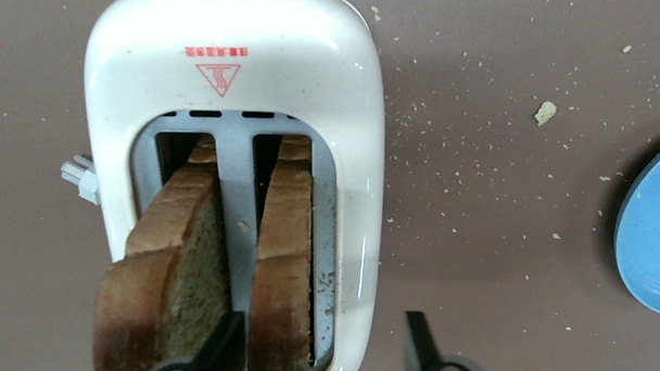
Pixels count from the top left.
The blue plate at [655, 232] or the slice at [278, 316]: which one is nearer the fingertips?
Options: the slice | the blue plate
the slice
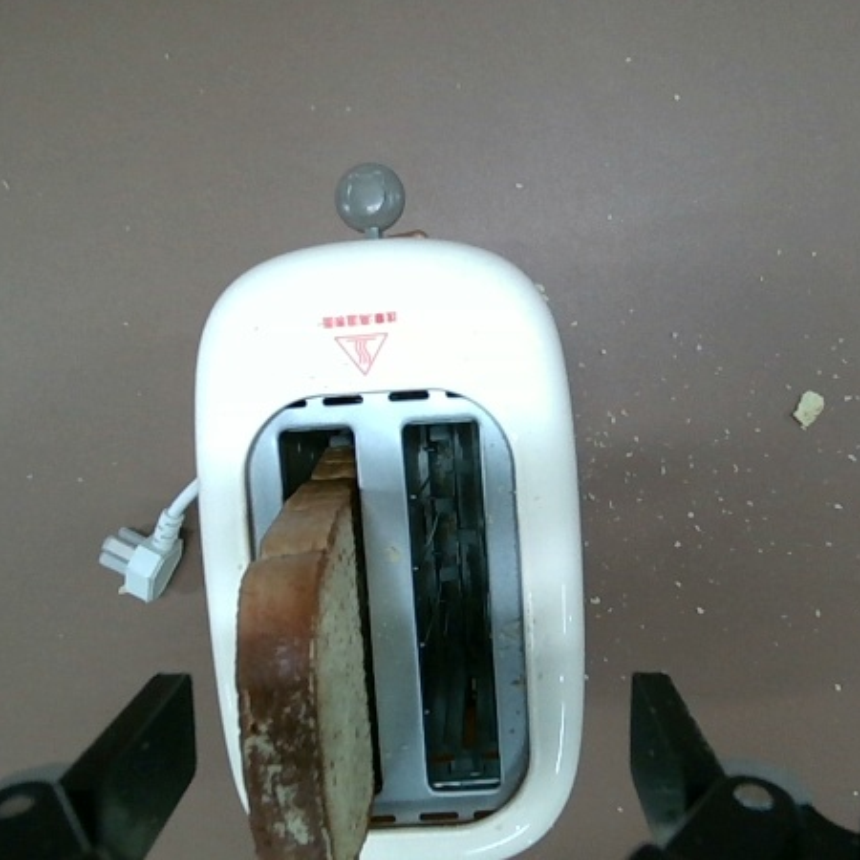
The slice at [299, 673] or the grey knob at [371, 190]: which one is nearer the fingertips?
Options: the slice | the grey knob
the slice
